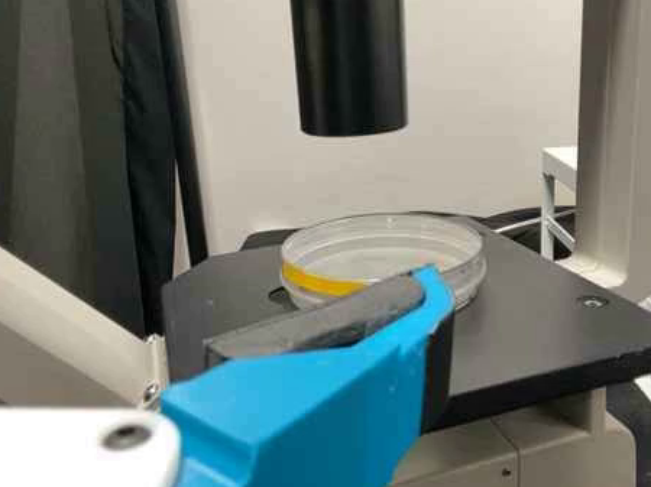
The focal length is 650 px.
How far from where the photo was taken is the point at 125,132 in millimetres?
1205

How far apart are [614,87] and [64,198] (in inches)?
39.53

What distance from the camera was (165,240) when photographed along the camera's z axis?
1.263m

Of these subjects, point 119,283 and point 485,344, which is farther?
point 119,283

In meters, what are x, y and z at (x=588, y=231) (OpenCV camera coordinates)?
(0.128, -0.006, 0.314)

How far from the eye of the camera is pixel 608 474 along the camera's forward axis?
0.926ft

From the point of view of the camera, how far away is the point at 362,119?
0.796 feet

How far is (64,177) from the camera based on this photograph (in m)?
1.107

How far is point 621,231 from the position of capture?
0.965 feet

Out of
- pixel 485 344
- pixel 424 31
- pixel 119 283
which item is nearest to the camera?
pixel 485 344

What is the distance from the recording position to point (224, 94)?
112.7cm

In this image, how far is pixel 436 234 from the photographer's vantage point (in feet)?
0.957

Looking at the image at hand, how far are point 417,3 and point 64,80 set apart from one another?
0.594 meters

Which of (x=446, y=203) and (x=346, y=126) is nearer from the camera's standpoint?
(x=346, y=126)

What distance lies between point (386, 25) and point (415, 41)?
78.7 centimetres

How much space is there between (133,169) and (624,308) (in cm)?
109.0

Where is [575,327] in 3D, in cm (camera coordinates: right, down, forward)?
(9.4, 3.1, 24.5)

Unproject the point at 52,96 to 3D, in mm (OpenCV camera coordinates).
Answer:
(-447, -243, 1075)

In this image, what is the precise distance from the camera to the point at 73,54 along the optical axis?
110.2 centimetres

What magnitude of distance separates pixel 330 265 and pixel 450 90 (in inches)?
30.62

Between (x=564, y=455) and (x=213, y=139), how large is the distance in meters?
0.963

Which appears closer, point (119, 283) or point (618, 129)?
point (618, 129)

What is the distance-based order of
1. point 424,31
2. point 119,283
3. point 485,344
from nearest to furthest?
point 485,344 < point 424,31 < point 119,283
